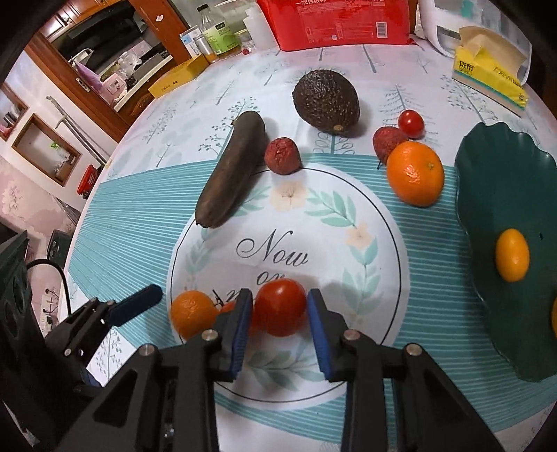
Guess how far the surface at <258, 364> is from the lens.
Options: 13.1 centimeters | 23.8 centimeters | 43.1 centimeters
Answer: 13.1 centimeters
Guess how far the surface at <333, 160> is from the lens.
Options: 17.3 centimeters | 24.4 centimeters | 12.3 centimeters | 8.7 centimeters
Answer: 17.3 centimeters
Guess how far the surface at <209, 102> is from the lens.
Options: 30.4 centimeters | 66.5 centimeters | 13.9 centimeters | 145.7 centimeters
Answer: 30.4 centimeters
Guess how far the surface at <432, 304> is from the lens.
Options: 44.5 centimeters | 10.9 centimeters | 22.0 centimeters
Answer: 10.9 centimeters
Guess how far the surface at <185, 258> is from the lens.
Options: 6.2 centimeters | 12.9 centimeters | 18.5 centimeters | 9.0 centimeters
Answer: 18.5 centimeters
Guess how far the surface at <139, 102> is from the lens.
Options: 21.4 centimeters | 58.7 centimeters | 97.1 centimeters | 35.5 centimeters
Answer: 97.1 centimeters
